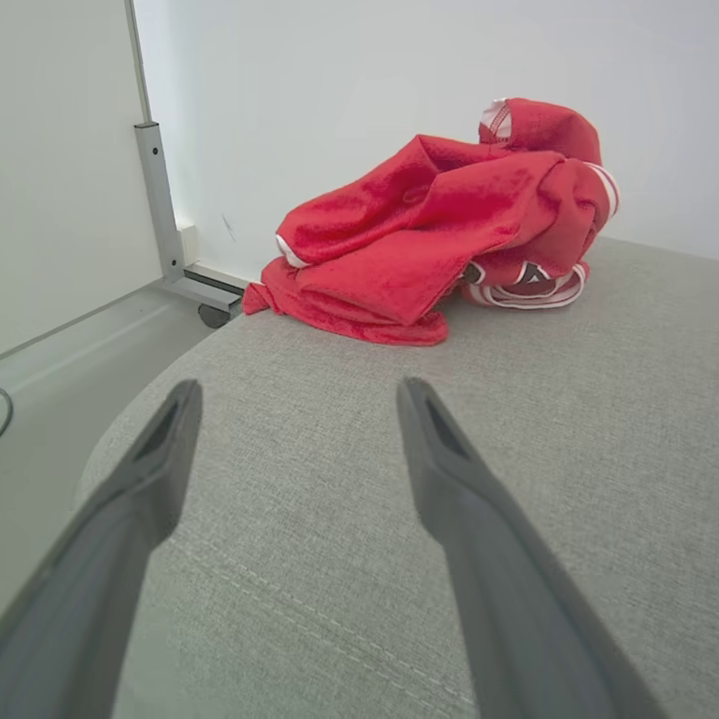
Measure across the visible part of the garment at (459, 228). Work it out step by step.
True size ≈ 27.5 cm
Endpoints: (243, 309), (608, 173)
Size in the image = √((608 - 243)² + (309 - 173)²) = 390 px
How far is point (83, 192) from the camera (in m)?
0.836
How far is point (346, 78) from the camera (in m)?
0.746
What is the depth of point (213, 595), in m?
0.225
